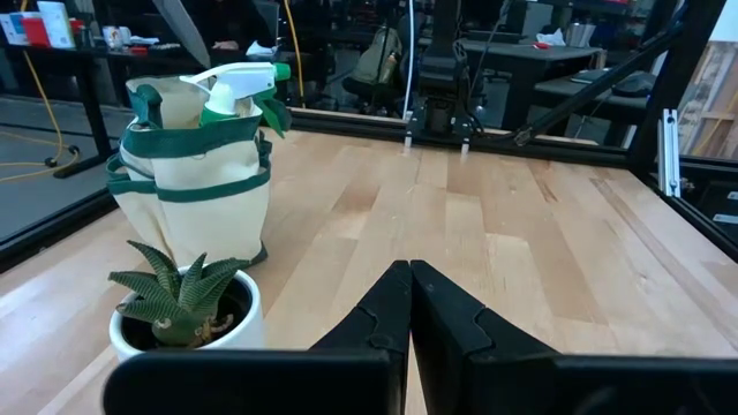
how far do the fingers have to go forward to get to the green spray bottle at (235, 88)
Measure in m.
0.258
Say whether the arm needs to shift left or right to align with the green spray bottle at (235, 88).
left
